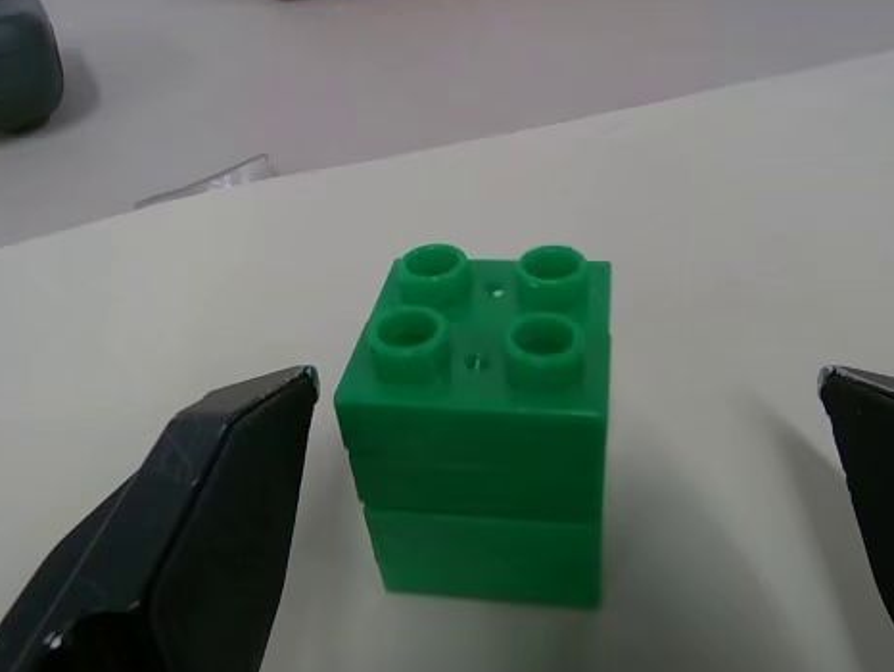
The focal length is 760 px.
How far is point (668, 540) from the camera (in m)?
0.111
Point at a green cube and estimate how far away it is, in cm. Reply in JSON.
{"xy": [482, 429], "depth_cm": 8.3}
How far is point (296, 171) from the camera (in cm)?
22.5
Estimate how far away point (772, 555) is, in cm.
10.7
